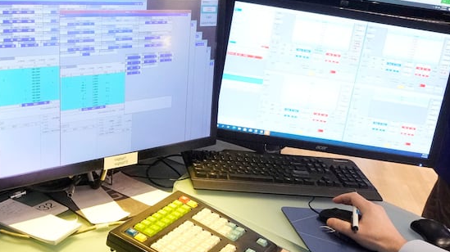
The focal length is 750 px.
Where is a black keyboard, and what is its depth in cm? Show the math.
Pixel: (276, 173)
Endpoints: (188, 164), (376, 188)
Span in pixels = √((376 - 188)² + (188 - 164)²) = 190 px
Physical span ≈ 38.3 cm
Depth = focal length · physical span / span in pixels = 750 · 38.3 / 190 = 151.2 cm
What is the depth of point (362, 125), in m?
1.51
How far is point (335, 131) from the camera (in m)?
1.52
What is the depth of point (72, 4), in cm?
114.9
